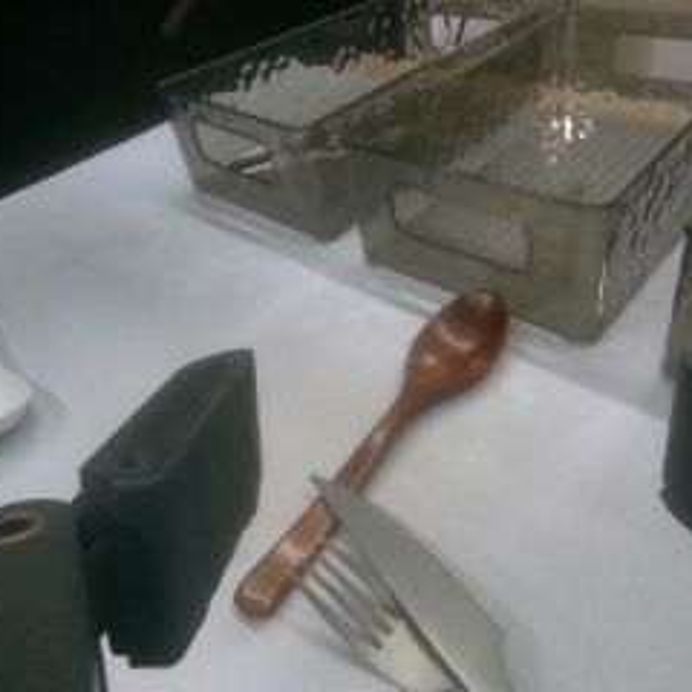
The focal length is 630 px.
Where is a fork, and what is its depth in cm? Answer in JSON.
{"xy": [353, 598], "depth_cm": 22.2}
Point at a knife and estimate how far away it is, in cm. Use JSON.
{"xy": [459, 627], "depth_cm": 20.3}
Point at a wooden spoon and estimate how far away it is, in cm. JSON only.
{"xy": [459, 341], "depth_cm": 29.1}
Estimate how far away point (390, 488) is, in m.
0.257
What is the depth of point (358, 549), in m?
0.234
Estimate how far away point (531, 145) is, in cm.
46.2
